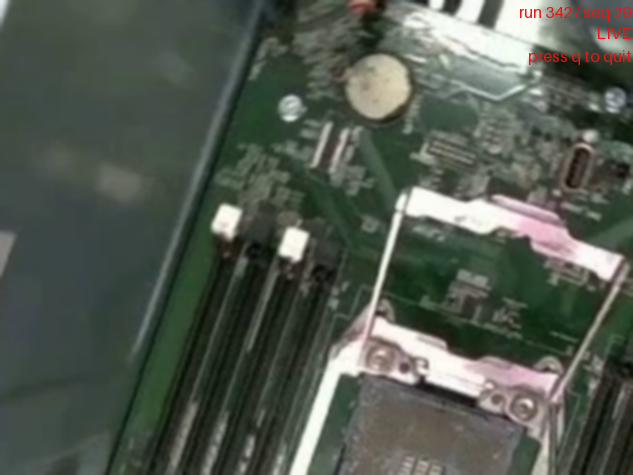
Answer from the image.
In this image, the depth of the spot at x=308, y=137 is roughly 266 mm.
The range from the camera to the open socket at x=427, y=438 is 251 mm.
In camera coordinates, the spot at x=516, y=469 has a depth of 249 mm.
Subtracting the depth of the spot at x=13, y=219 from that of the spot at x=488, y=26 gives 115 mm.
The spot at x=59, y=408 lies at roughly 217 mm from the camera.
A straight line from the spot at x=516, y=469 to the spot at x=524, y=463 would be 3 mm long.
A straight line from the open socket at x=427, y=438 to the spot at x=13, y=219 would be 142 mm long.
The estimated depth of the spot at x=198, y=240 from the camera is 266 mm.
